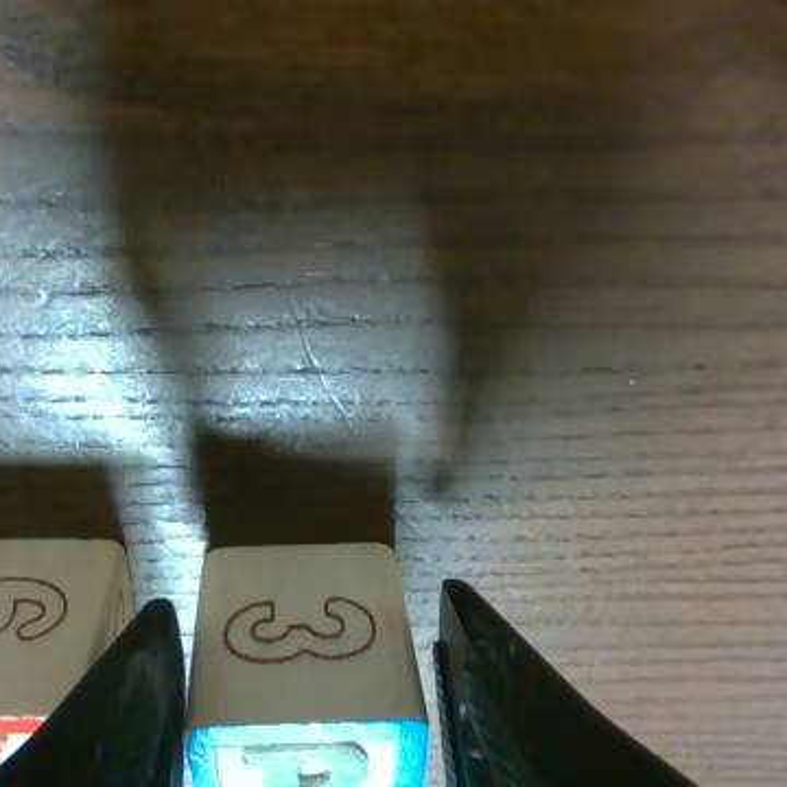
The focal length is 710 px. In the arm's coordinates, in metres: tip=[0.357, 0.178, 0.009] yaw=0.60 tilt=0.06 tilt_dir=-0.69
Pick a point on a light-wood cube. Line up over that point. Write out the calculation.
Light-wood cube: pixel (304, 667)
Spot straight below the gripper: (288, 650)
Offset right in the picture ≈ 0.002 m
Offset up in the picture ≈ 0.005 m, ignoring height (the point only appears below the landing spot because of the viewpoint)
Picture right, in the arm's axes = (cos(yaw), sin(yaw)) = (cos(0.60), sin(0.60)) = (0.825, 0.565)
Picture up, in the arm's axes = (-sin(yaw), cos(yaw)) = (-0.565, 0.825)
Move = offset right × picture right + offset up × picture up = 0.002 × (0.825, 0.565) + 0.005 × (-0.565, 0.825) = (-0.001, 0.005) m
Target = tip + move = (0.357, 0.178) + (-0.001, 0.005) = (0.356, 0.183) m
Length of the move = √((-0.001)² + 0.005²) = 0.005 m
Lined up already (within 0.02 m)? 0.005 < 0.02, so yes
